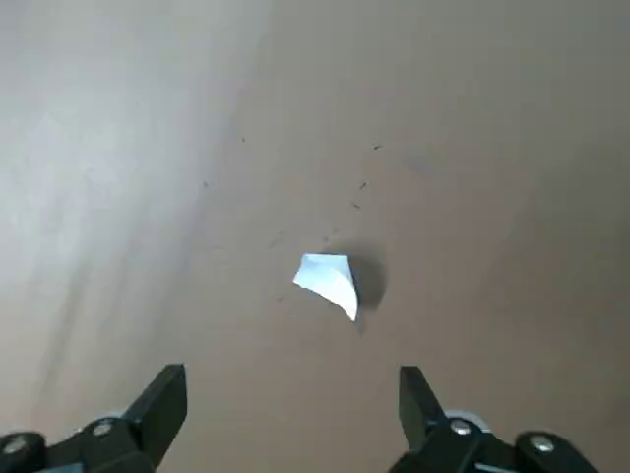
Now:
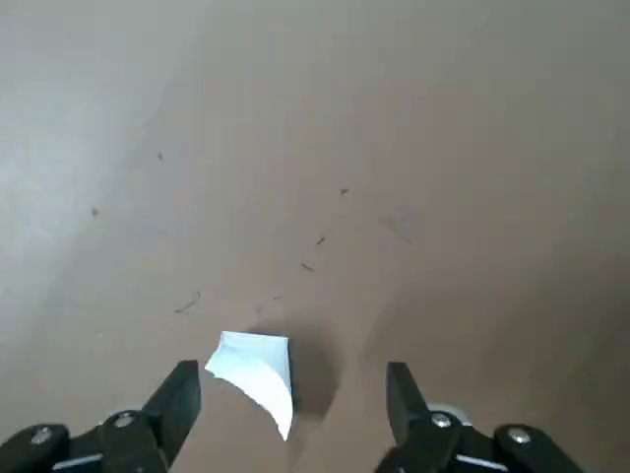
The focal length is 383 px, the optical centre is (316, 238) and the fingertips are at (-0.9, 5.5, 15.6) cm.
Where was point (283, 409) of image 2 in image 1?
[350, 304]
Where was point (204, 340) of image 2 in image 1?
[290, 262]
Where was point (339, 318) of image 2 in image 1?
[382, 239]
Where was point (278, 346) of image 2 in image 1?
[342, 261]
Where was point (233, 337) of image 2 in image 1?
[311, 257]
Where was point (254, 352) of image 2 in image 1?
[327, 265]
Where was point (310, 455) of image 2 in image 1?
[371, 334]
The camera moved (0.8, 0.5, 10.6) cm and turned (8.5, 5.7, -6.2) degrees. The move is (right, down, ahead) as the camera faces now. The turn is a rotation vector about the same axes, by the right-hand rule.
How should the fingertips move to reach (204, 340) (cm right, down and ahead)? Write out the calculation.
Match in image 1: (290, 262)
Lens distortion: small
With the camera's turn undone = (290, 262) rotated by (-8.5, -5.7, 6.2) degrees = (245, 315)
Disparity in x = 245 − 204 = 41 px
Pixels from centre = 245 − 316 = -71 px
Depth = (focal length × move right − pixels from centre × move ahead) / disparity = (383 × 0.8 − (-71) × 10.6) / 41 = (306.4 − (-752.6)) / 41 = 1059 / 41 = 25.8 cm
Right of the camera = (x − centre x) × depth / focal length = (204 − 316) × 25.8 / 383 = -7.5 cm
Down from the camera = (y − centre y) × depth / focal length = (340 − 238) × 25.8 / 383 = 6.9 cm
Offset = (right, down, depth) − fingertips = (-7.5, 6.9, 25.8) − (-0.9, 5.5, 15.6) = (-6.6, 1.4, 10.2) cm
Between the fingers? no
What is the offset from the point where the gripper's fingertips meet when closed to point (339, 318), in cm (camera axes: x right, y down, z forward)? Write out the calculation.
Match in image 1: (382, 239)
Lens distortion: small, but the point shifts too little to triangulate reliably
Depth ≈ 25.4 cm
Right of the camera = (x − centre x) × depth / focal length = (339 − 316) × 25.4 / 383 = 1.5 cm
Down from the camera = (y − centre y) × depth / focal length = (318 − 238) × 25.4 / 383 = 5.3 cm
Offset = (right, down, depth) − fingertips = (1.5, 5.3, 25.4) − (-0.9, 5.5, 15.6) = (2.4, -0.2, 9.8) cm
Between the fingers? no
